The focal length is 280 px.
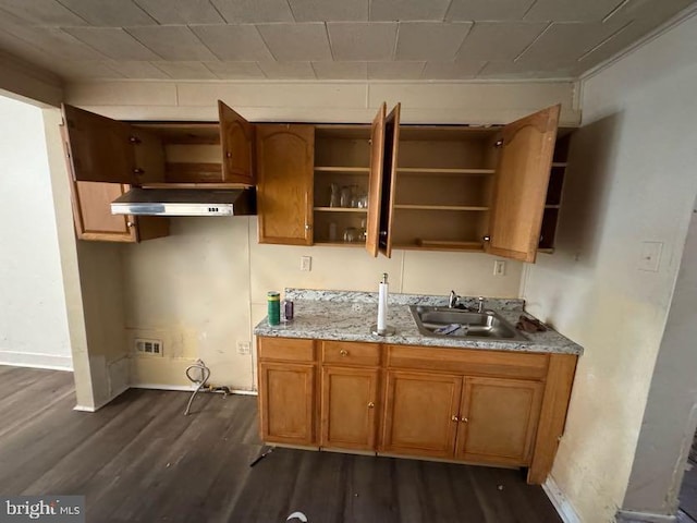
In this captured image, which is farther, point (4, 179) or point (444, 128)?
point (4, 179)

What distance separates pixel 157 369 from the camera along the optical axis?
94.1 inches

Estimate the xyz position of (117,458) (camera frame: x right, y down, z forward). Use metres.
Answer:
(-1.45, 1.23, 1.74)

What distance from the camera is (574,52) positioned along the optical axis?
140 cm

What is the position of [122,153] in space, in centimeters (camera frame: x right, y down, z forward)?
(-140, -67, 172)

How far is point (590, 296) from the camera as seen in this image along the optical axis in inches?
56.8

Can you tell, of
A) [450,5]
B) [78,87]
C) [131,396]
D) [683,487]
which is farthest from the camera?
[131,396]

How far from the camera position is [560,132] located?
5.46ft

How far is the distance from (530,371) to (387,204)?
1221 millimetres

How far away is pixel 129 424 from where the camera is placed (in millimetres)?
2018

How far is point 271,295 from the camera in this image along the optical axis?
1733 mm

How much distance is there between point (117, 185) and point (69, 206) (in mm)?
433

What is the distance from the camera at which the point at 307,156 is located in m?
1.77

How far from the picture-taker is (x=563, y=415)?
156 cm

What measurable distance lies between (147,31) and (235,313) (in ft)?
5.85

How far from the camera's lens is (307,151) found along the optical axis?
177cm

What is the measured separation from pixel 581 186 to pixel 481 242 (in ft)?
1.95

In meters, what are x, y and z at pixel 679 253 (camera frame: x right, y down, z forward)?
(1.22, -0.03, 1.03)

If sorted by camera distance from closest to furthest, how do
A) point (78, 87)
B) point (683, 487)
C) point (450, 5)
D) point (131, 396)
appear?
point (450, 5) < point (683, 487) < point (78, 87) < point (131, 396)

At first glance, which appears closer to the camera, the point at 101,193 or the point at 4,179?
the point at 101,193

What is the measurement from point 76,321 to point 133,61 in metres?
1.81

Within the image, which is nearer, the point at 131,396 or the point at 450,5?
the point at 450,5

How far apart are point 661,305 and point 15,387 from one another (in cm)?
436
